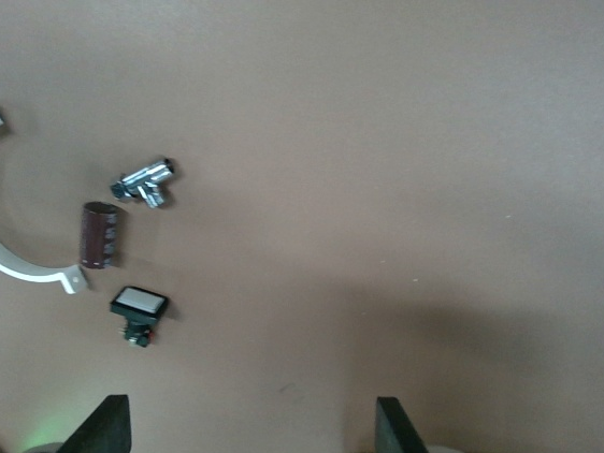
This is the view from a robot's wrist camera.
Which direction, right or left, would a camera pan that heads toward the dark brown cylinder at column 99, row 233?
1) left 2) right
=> 1)
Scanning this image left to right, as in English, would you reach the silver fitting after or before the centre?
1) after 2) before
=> 2)
